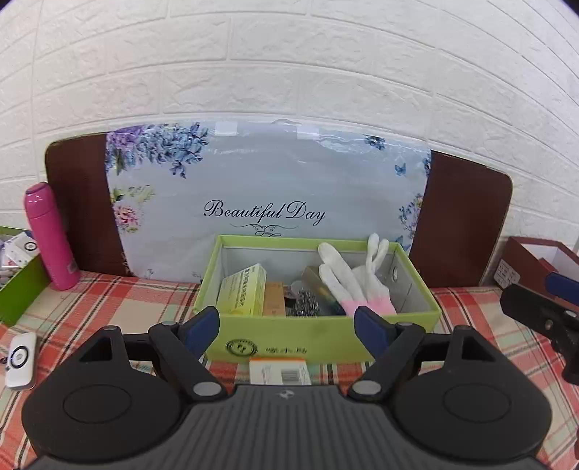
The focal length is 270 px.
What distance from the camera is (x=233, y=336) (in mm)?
271

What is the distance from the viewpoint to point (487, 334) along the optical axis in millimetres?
339

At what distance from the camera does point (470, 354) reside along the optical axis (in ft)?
0.24

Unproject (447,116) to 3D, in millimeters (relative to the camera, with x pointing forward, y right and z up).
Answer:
(342, 248, 188)

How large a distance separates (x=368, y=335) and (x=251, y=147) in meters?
0.29

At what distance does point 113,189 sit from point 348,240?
37.0 cm

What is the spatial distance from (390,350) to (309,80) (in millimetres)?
347

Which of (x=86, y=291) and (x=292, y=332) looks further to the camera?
(x=86, y=291)

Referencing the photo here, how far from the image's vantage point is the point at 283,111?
0.34 meters

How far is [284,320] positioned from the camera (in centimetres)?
25.9

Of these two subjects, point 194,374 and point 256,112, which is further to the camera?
point 256,112

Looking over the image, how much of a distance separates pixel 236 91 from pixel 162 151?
0.13m

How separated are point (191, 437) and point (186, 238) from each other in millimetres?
383

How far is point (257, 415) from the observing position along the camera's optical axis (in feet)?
0.16

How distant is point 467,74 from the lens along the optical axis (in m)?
0.31

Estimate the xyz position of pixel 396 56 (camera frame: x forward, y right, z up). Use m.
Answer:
(0.302, 0.154, 0.256)

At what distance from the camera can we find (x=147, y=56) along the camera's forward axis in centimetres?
28.6

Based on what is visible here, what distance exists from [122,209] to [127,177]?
0.05 meters

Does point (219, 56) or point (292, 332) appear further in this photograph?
point (219, 56)

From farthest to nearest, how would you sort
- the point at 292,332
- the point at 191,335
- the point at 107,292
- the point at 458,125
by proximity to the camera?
1. the point at 107,292
2. the point at 458,125
3. the point at 292,332
4. the point at 191,335

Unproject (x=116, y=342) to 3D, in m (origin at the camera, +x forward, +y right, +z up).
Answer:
(0.075, -0.061, -0.037)

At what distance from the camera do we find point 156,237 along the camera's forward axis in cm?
39.1

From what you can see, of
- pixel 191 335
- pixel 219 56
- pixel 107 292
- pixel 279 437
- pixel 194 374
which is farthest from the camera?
pixel 107 292
